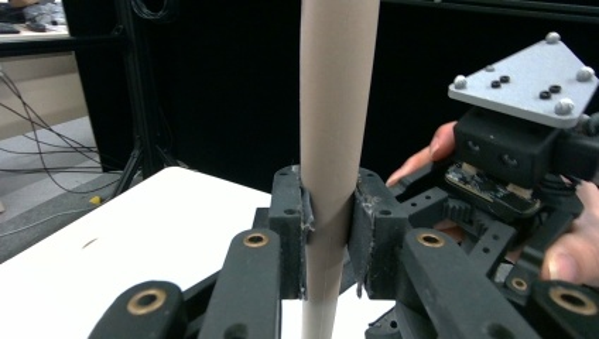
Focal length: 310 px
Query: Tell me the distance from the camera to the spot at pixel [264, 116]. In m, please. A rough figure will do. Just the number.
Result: 1.3
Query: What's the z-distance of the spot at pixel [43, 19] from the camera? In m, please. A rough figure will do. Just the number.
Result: 1.5
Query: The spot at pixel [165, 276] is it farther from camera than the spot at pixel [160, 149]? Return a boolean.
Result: false
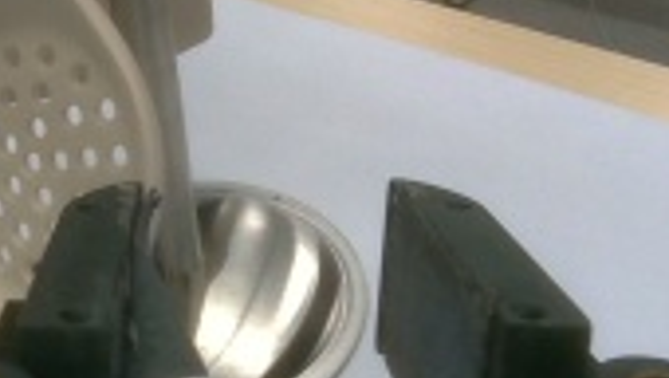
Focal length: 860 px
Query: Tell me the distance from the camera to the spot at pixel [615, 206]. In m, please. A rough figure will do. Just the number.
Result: 0.4
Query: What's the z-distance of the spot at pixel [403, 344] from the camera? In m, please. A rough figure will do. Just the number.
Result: 0.1
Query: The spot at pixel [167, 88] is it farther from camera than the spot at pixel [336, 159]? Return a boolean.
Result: false
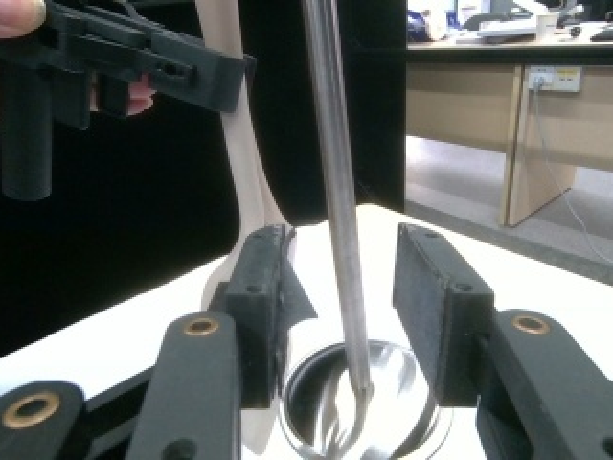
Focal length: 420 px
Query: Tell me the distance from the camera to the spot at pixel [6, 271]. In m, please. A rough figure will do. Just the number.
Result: 0.9
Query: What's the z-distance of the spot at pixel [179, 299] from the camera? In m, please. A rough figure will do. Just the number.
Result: 0.5
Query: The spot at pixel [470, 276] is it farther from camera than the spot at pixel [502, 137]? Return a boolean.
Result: false
